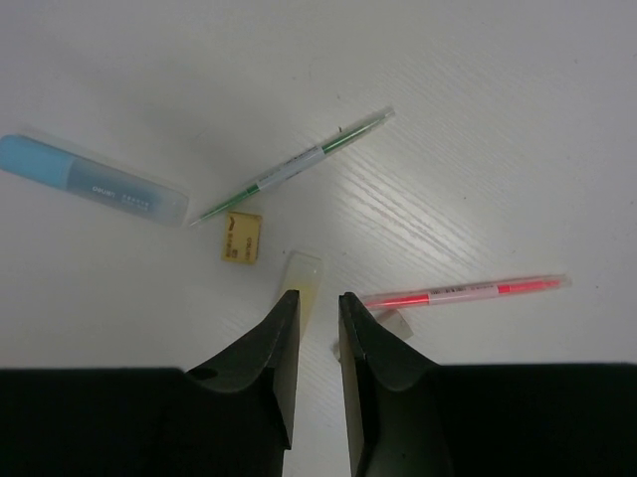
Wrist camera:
From the tips of the fingers, how far is it to the small yellow block? Measure in centimetres. Answer in a sentence. -> From the fingertips, the distance to the small yellow block comes to 12 cm.
How far to the side of the end effector does the thin pink pen seen at [472, 292] lie? Measure in centimetres. Answer in a sentence. -> Taken left-right from the claw, the thin pink pen seen at [472, 292] is located 11 cm to the right.
Is the blue marker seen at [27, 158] or the thin green pen seen at [313, 156] nearer my end effector? Answer in a sentence. -> Comparing the blue marker with the thin green pen seen at [313, 156], the fingertips are nearer to the thin green pen.
In gripper-forward terms, how far away is the thin pink pen seen at [472, 292] from the tips? Measure in centimetres. Answer in a sentence. -> Along the gripper's pointing direction, the thin pink pen seen at [472, 292] lies ahead of the fingertips by 7 cm.
